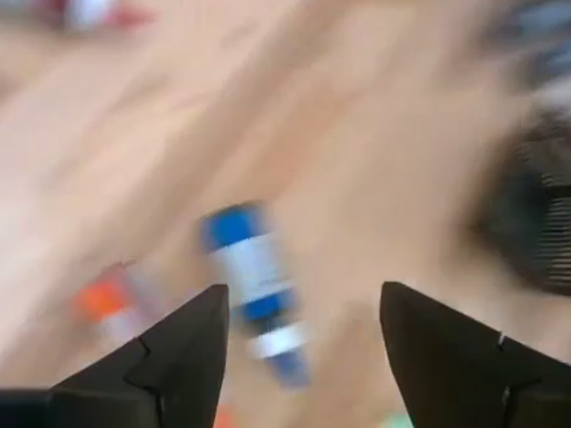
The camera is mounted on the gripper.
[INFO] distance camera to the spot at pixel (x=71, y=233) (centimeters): 25.3
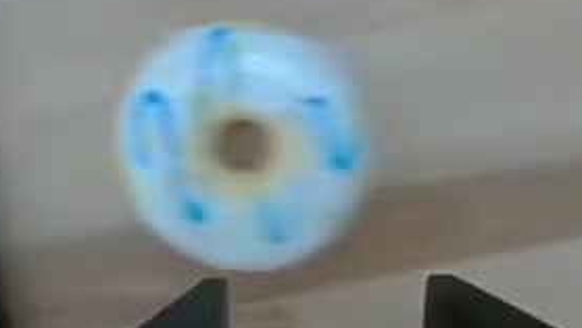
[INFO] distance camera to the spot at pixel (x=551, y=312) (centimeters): 24.6
